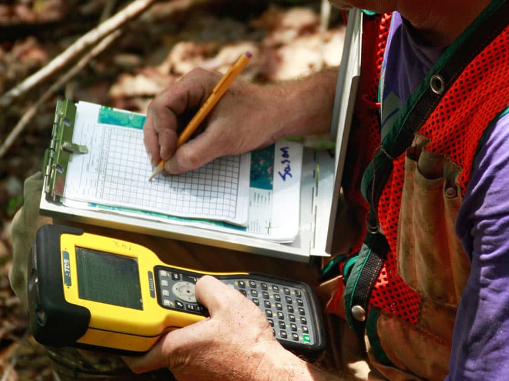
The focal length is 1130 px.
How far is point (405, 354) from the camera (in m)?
1.012
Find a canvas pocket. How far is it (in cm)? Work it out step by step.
Position in the image: (431, 227)
Edge pixels: (422, 136), (437, 304)
Size in pixels = sqrt((437 - 422)^2 + (304 - 136)^2) = 169 px
Physical size ≈ 13.6 cm
Distance from the camera = focal length * physical size / size in pixels = 1130 * 13.6 / 169 = 90.9 cm
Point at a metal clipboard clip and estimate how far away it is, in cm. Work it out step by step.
Position in the image: (59, 150)
Edge pixels: (51, 200), (67, 100)
Size in pixels = sqrt((67 - 51)^2 + (200 - 100)^2) = 101 px
Physical size ≈ 9.6 cm
Distance from the camera = focal length * physical size / size in pixels = 1130 * 9.6 / 101 = 107.4 cm
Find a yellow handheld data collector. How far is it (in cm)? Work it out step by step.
Position in the image: (141, 296)
Edge pixels: (30, 282), (318, 317)
Size in pixels = sqrt((318 - 30)^2 + (317 - 282)^2) = 290 px
Physical size ≈ 25.5 cm
Distance from the camera = focal length * physical size / size in pixels = 1130 * 25.5 / 290 = 99.4 cm
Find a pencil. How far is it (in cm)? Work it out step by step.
Position in the image: (207, 105)
Edge pixels: (149, 181), (249, 53)
Size in pixels = sqrt((249 - 149)^2 + (181 - 53)^2) = 162 px
Physical size ≈ 15.7 cm
Distance from the camera = focal length * physical size / size in pixels = 1130 * 15.7 / 162 = 109.5 cm
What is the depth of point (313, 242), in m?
1.091
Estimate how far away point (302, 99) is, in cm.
117.3
